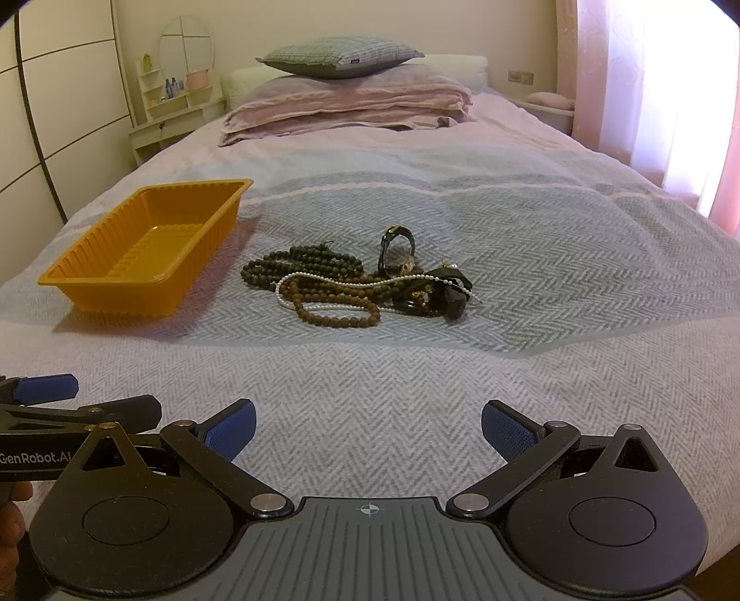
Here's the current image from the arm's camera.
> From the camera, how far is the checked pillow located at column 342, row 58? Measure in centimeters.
~74.8 cm
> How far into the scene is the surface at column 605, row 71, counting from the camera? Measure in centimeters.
~103.1 cm
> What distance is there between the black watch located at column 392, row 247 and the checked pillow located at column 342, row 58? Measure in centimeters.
~74.8 cm
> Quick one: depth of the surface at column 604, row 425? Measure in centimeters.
~17.5 cm
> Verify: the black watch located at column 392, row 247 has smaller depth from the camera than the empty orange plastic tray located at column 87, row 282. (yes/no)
no
